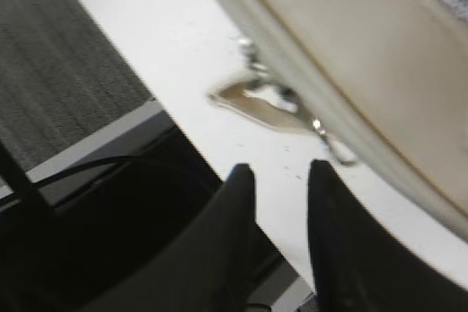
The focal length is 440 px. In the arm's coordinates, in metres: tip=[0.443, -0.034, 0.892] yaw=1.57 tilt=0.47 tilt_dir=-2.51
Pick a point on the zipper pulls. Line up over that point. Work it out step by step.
Zipper pulls: at (271, 91)
Going straight down, the gripper lands at: (339, 144)
Error right in the image ~ -0.039 m
Error up in the image ~ 0.028 m
Image right, in the arm's axes = (cos(yaw), sin(yaw)) = (cos(1.57), sin(1.57)) = (0.001, 1.000)
Image up, in the arm's axes = (-sin(yaw), cos(yaw)) = (-1.000, 0.001)
Move = error right * image right + error up * image up = -0.039 * (0.001, 1.000) + 0.028 * (-1.000, 0.001) = (-0.028, -0.039) m
New position = tip + move = (0.443, -0.034) + (-0.028, -0.039) = (0.415, -0.073) m
Distance to move = sqrt((-0.028)**2 + (-0.039)**2) = 0.048 m
Lined up already (within 0.02 m)? 0.048 >= 0.02, so no
